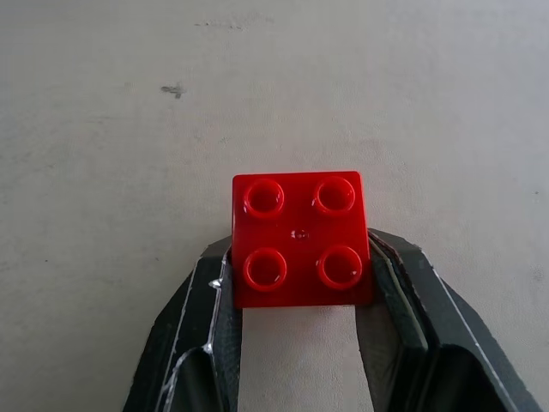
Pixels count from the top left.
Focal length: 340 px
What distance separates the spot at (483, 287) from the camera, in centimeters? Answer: About 10.8 centimeters
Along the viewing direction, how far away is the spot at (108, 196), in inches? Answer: About 4.8 inches
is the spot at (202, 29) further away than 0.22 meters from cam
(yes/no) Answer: No
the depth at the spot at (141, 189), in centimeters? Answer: About 12.2 centimeters
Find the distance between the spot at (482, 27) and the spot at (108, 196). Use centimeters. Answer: About 17.1 centimeters
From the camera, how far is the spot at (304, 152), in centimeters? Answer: About 12.6 centimeters
